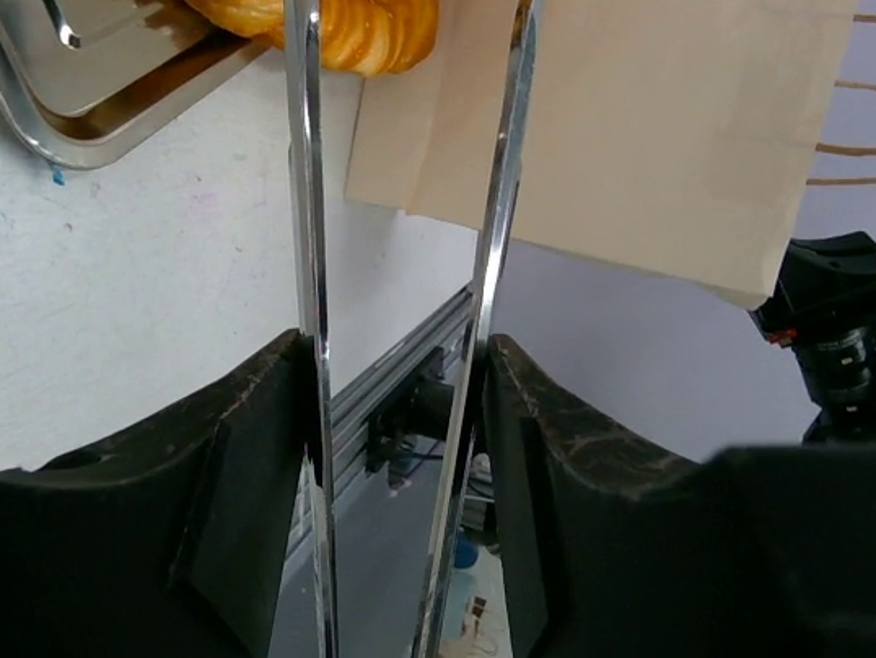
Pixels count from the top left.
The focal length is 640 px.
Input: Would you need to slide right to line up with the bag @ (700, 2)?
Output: Yep.
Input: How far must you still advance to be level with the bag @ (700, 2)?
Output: Around 293 mm to go.
